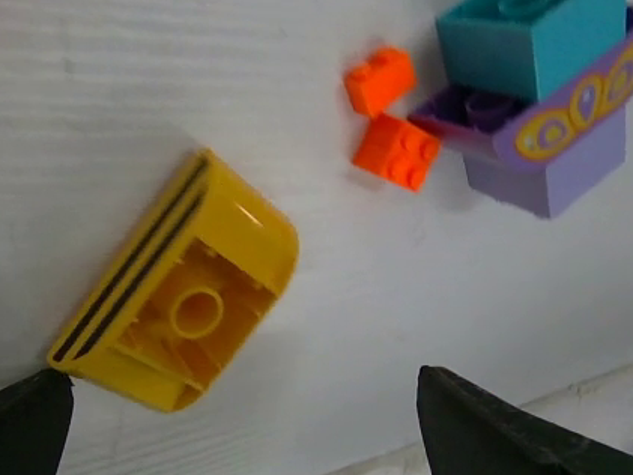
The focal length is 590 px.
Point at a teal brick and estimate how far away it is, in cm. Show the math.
Location: (530, 32)
Edge pixels: (438, 31), (624, 31)
Size in pixels = 624 − 438 = 186 px
Actual size ≈ 4.5 cm
Depth = focal length × actual size ÷ size in pixels = 590 × 4.5 ÷ 186 = 14.3 cm
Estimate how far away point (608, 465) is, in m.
0.082
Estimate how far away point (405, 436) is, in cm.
24.1
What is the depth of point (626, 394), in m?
0.325
